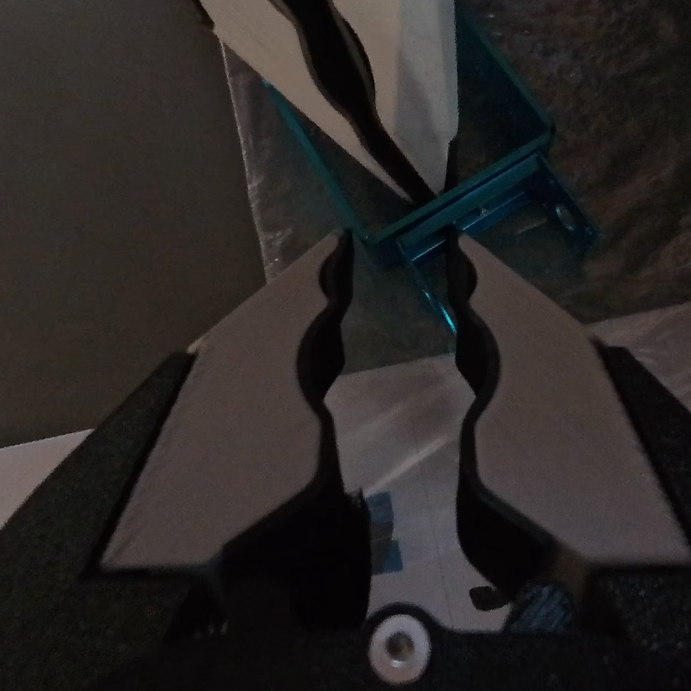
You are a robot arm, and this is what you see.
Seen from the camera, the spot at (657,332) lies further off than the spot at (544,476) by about three inches.
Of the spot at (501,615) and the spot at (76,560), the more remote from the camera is the spot at (501,615).
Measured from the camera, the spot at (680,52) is six inches away.
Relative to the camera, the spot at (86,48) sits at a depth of seven inches.
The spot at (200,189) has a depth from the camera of seven inches.
